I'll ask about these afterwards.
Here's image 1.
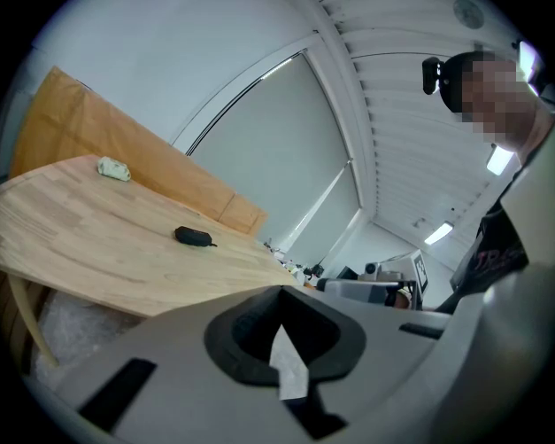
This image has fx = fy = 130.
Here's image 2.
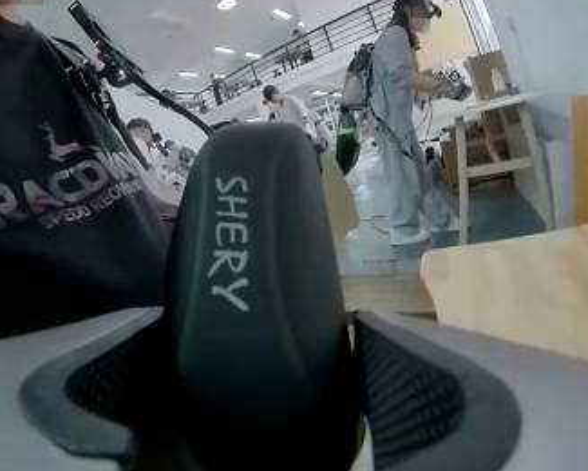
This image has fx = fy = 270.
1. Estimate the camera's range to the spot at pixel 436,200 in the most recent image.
about 1.659 m
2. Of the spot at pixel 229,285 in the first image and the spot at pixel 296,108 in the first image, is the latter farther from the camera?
yes
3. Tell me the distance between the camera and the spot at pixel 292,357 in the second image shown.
about 0.094 m
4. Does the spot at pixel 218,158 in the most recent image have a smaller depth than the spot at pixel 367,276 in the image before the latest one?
yes
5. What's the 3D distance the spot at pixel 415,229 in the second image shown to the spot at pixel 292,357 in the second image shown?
about 1.752 m
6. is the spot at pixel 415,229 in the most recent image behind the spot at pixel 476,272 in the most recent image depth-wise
yes
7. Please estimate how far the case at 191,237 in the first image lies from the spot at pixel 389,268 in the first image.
about 0.574 m
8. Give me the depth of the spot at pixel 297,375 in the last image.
about 0.093 m
